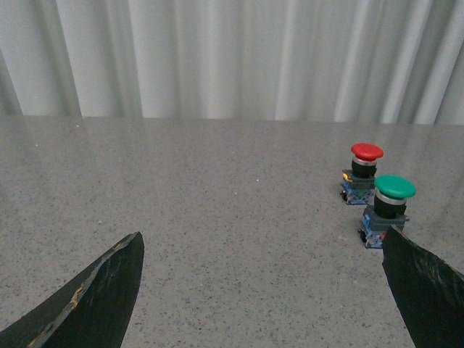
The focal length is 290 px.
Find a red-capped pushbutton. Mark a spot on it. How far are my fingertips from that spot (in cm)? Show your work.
Where the fingertips would meet: pixel (257, 239), depth ≈ 10.2 cm
Red-capped pushbutton: pixel (366, 151), depth ≈ 35.2 cm
Forward = object depth - fingertip depth = 35.2 - 10.2 = 25.0 cm
Right of the fingertips ≈ 15.6 cm
Down from the fingertips ≈ -5.4 cm
Total distance = √(forward² + right² + down²) = √(25.0² + 15.6² + (-5.4)²) = 30.0 cm
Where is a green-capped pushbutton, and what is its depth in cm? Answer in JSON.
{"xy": [394, 186], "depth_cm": 28.0}
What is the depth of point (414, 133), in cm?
62.4
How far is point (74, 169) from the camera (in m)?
0.467
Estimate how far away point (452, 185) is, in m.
0.430
